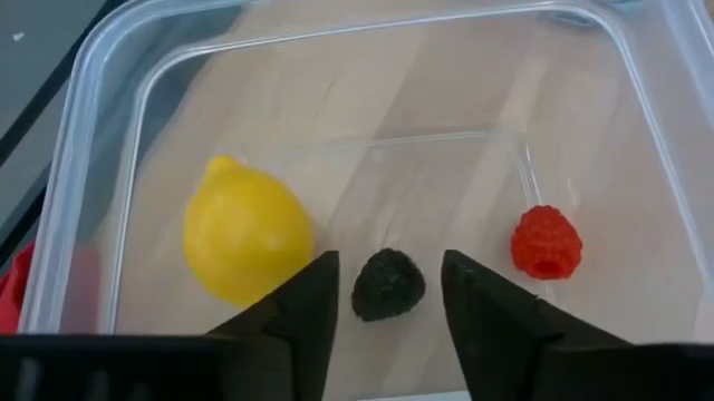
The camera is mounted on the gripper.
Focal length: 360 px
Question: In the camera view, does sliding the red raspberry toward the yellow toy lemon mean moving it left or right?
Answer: Left

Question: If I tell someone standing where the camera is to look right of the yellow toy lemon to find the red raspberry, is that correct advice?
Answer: Yes

